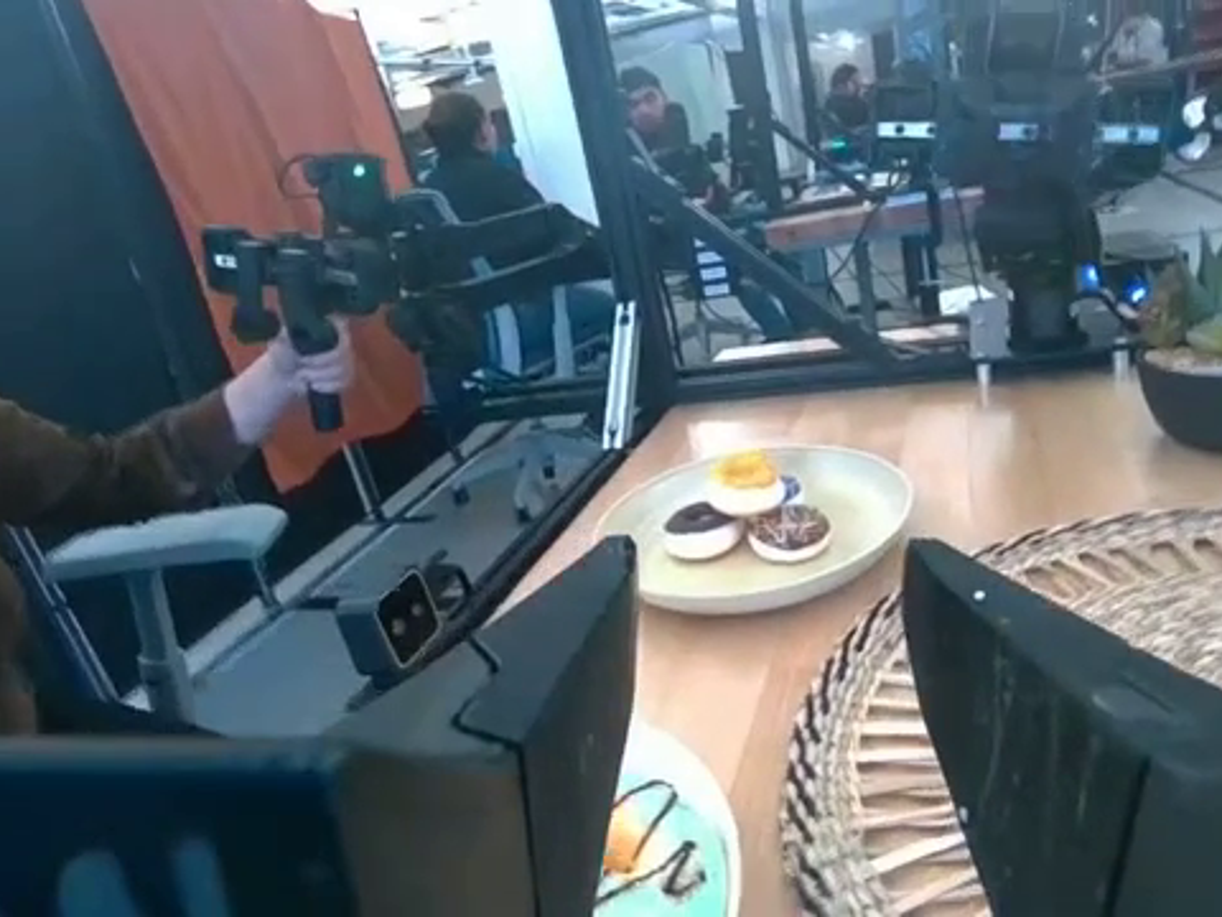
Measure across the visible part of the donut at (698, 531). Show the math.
Actual size ≈ 4.7 cm
Edges: (665, 531), (742, 531)
Size in the image = 742 - 665 = 77 px
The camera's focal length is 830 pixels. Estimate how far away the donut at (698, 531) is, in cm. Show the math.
Distance from the camera = focal length * actual size / size in the image = 830 * 4.7 / 77 = 50.7 cm
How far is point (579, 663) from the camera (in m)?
0.077
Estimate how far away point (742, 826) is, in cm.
31.0
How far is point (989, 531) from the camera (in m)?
0.477
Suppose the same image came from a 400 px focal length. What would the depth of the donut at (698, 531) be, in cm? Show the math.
Distance from the camera = focal length * actual size / size in the image = 400 * 4.7 / 77 = 24.4 cm
